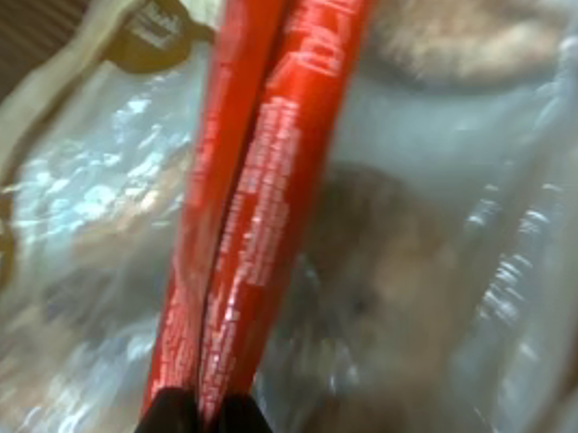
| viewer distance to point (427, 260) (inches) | 4.6 |
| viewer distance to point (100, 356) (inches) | 5.1 |
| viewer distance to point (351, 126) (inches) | 4.8 |
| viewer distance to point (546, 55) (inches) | 4.5 |
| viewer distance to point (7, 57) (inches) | 7.0 |
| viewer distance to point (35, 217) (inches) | 5.8 |
